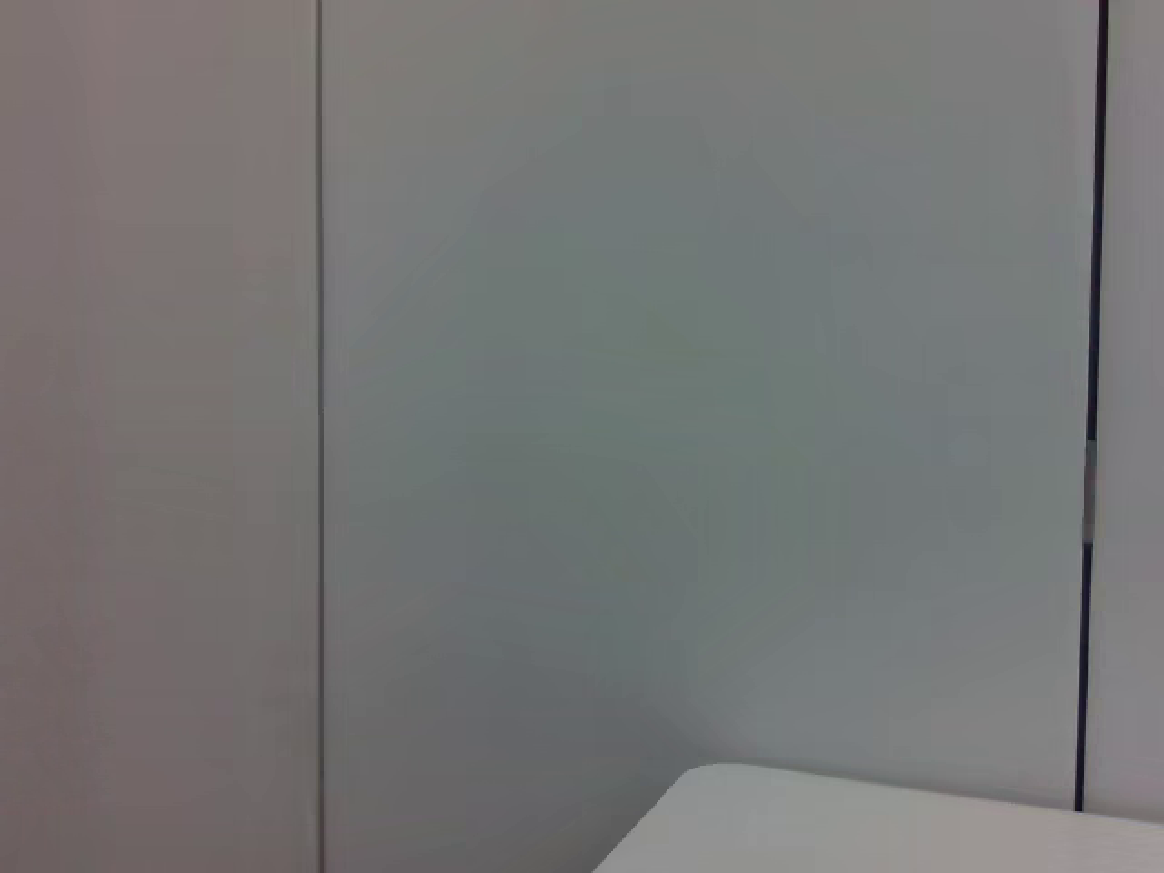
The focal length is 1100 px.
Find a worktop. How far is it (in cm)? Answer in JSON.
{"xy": [873, 828], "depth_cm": 50.4}
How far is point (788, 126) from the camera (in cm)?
53.0
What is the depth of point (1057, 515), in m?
0.506
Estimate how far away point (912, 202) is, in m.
0.514
